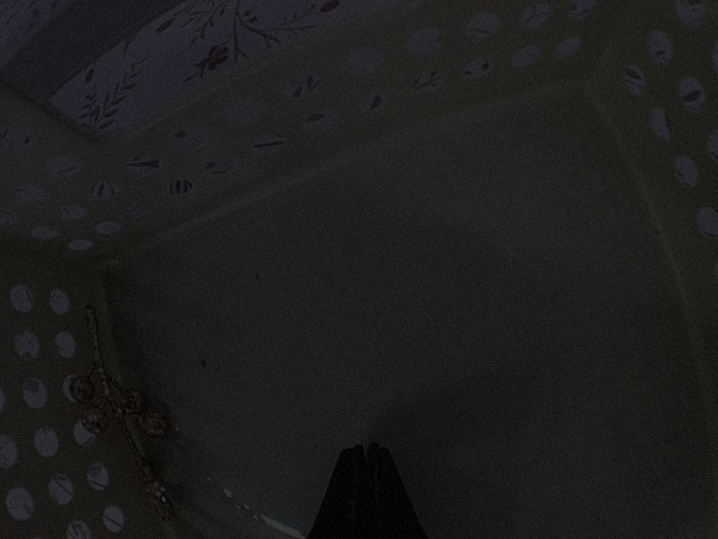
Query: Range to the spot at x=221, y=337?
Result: About 110mm.
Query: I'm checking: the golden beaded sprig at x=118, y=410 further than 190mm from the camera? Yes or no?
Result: no
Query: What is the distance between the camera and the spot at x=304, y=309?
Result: Maybe 107mm.
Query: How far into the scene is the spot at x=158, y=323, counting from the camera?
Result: The camera is 115mm from the spot at x=158, y=323.
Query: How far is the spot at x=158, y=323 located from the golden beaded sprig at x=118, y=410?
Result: Close to 35mm.
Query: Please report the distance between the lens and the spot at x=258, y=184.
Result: Roughly 111mm.
